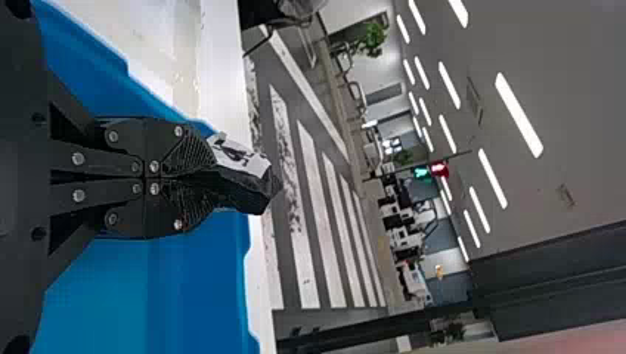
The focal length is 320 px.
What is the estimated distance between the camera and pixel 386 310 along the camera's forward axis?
5840mm

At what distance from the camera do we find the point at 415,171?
22.925ft

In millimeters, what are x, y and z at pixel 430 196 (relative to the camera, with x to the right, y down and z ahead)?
(3239, 618, 9237)

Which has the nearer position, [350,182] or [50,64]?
[50,64]

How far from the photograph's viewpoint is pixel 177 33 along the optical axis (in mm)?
484

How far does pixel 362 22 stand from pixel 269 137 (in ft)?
19.915

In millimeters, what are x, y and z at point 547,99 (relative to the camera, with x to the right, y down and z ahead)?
(2501, -832, 3472)

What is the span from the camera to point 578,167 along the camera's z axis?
10.771ft

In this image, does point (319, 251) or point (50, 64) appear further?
point (319, 251)

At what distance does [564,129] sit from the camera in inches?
130.36

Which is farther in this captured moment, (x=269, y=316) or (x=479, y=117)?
(x=479, y=117)

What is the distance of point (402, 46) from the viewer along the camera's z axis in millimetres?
7746

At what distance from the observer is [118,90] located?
251 mm

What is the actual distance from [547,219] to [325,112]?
155.67 inches

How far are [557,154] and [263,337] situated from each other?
4.230 metres

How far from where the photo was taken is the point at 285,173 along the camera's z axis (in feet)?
9.930

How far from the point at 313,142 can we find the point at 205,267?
426.1 centimetres
